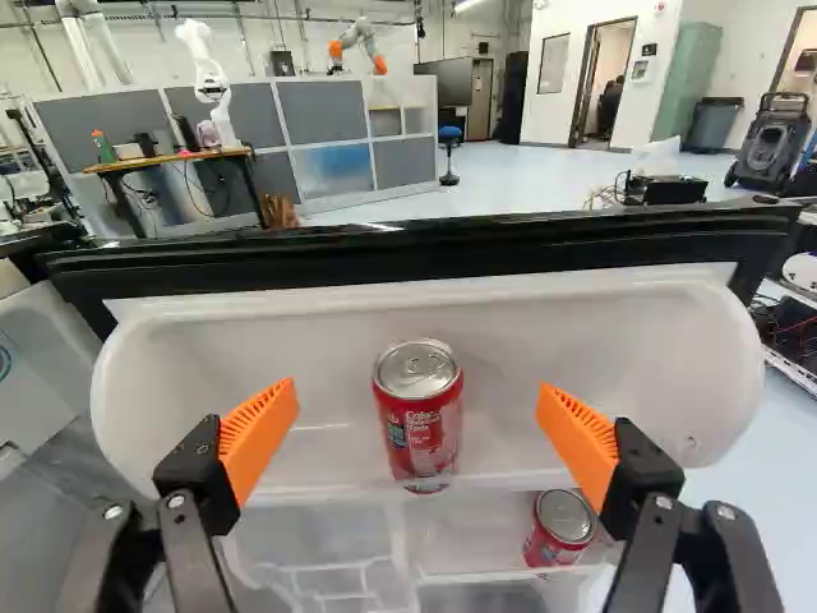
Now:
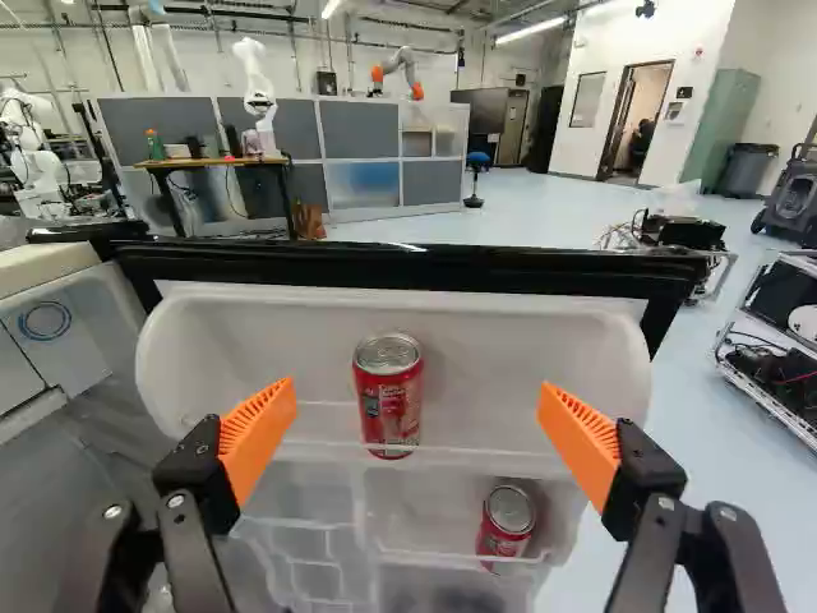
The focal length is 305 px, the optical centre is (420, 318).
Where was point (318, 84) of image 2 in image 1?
[273, 66]
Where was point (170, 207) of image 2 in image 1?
[128, 213]
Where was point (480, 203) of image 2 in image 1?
[456, 180]
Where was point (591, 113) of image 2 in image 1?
[558, 77]
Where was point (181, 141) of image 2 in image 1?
[131, 139]
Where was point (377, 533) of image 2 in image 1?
[417, 559]
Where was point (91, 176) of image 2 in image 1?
[37, 188]
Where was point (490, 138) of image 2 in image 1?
[458, 111]
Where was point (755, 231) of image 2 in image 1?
[728, 185]
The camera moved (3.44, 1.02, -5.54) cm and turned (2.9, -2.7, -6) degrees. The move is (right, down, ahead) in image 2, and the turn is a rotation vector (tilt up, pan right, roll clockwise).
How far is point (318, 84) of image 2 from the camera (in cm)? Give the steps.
Match in image 1: (273, 66)
Lens distortion: small
Corrected for the turn = (273, 66) rotated by (-2.9, 2.7, 6) degrees = (320, 83)
Shift in x = 320 - 318 = 2 px, too small to triangulate
Depth ~ 301.1 cm
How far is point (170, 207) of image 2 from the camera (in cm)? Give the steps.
Match in image 1: (128, 213)
Lens distortion: small
Corrected for the turn = (128, 213) rotated by (-2.9, 2.7, 6) degrees = (170, 207)
Shift in x = 170 - 170 = 0 px, too small to triangulate
Depth ~ 238.8 cm
